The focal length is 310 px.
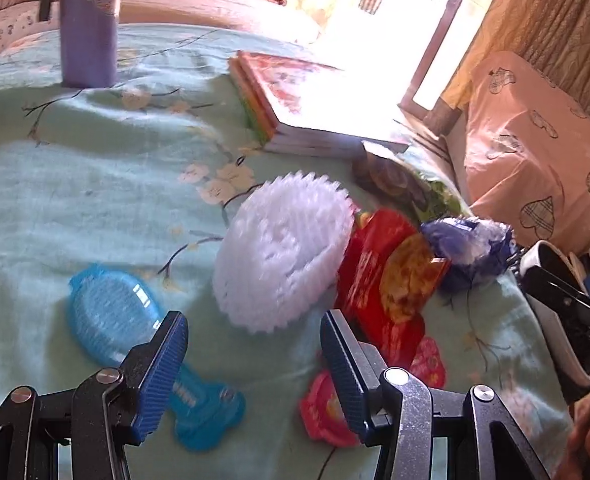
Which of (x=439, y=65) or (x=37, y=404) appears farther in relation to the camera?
(x=439, y=65)

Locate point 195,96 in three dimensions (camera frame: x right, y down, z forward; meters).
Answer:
(-0.096, -0.144, 0.279)

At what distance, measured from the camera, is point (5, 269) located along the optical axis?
0.120m

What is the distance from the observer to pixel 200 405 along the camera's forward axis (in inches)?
4.81

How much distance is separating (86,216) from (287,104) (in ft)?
0.644

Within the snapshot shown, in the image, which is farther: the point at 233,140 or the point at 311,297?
the point at 233,140

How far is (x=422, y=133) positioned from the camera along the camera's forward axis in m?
1.894

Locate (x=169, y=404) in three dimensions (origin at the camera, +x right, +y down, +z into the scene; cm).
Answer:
(-5.4, 7.4, 11.8)

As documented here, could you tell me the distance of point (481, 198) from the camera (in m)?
1.116

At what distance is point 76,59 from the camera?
0.206m

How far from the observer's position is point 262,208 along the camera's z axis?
0.460ft

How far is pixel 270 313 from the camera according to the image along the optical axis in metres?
0.137

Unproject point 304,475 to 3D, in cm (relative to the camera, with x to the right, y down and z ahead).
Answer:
(0.9, 11.2, 12.0)

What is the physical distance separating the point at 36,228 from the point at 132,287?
0.084 meters

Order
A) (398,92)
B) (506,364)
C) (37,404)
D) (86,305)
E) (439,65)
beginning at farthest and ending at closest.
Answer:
(398,92), (439,65), (506,364), (86,305), (37,404)

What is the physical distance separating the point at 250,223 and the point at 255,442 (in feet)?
0.337

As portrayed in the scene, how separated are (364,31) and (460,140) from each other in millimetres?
2012

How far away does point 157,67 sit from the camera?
1.012ft

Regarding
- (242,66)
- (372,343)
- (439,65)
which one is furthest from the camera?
(439,65)

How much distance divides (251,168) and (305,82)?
156 mm

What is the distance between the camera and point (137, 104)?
0.242 m

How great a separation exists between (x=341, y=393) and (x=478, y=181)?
136.6cm

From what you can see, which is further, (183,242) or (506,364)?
(506,364)
